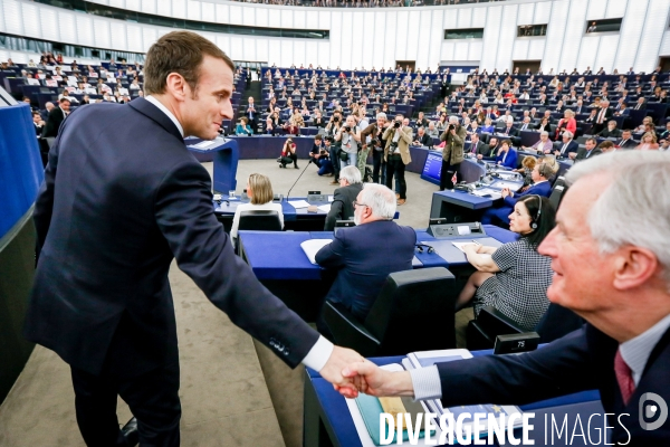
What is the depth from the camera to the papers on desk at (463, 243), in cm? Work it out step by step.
Opposite edges: (453, 245), (478, 243)
True span across the view ≈ 20.5 cm
Span in pixels = sqrt((478 - 453)^2 + (245 - 243)^2) = 25 px
Focal length ≈ 390 px
Distance = focal length * true span / span in pixels = 390 * 20.5 / 25 = 319.8 cm
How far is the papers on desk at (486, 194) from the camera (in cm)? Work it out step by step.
Opposite edges: (473, 189), (501, 196)
True span across the view ≈ 36.4 cm
Span in pixels = sqrt((501 - 473)^2 + (196 - 189)^2) = 29 px
Distance = focal length * true span / span in pixels = 390 * 36.4 / 29 = 489.5 cm
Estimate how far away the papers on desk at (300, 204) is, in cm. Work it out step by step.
Opposite edges: (287, 201), (309, 205)
True span across the view ≈ 24.8 cm
Span in pixels = sqrt((309 - 287)^2 + (205 - 201)^2) = 22 px
Distance = focal length * true span / span in pixels = 390 * 24.8 / 22 = 439.6 cm
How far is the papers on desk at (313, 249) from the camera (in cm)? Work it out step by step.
Opposite edges: (301, 242), (331, 242)
True span across the view ≈ 20.0 cm
Span in pixels = 331 - 301 = 30 px
Distance = focal length * true span / span in pixels = 390 * 20.0 / 30 = 260.0 cm
